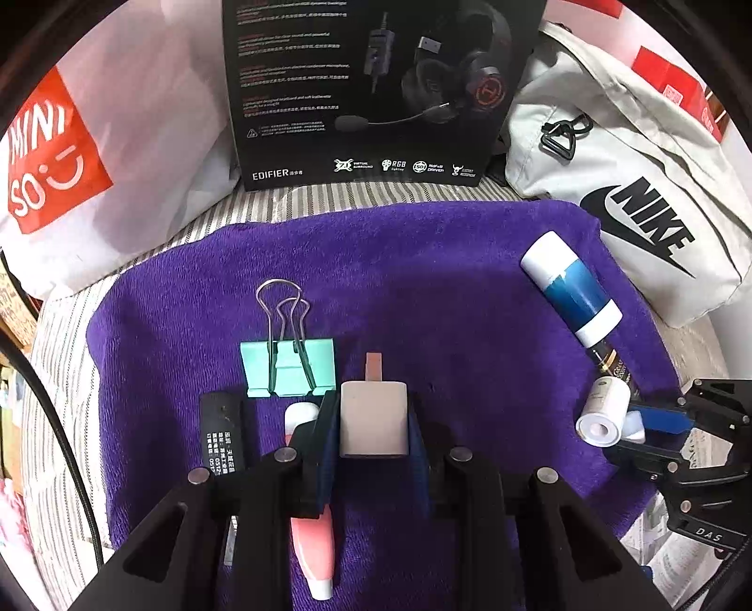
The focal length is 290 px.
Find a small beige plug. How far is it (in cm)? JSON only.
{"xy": [374, 419], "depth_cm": 10.5}
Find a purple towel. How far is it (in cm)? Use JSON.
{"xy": [423, 282], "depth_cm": 16.5}
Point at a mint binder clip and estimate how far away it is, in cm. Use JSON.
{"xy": [288, 369], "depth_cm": 12.0}
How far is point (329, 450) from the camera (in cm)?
9.0
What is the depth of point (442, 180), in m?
0.228
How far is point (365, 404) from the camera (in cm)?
10.7
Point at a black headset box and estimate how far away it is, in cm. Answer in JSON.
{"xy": [372, 90], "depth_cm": 14.5}
